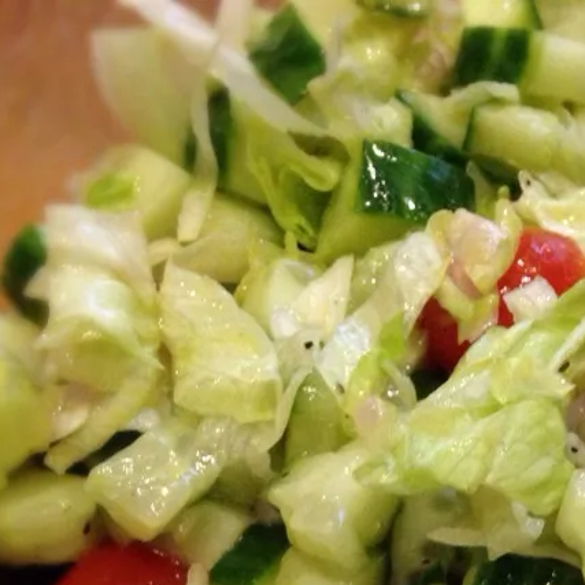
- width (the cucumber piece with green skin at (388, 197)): 0.5 inches
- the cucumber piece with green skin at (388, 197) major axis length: 0.7 inches
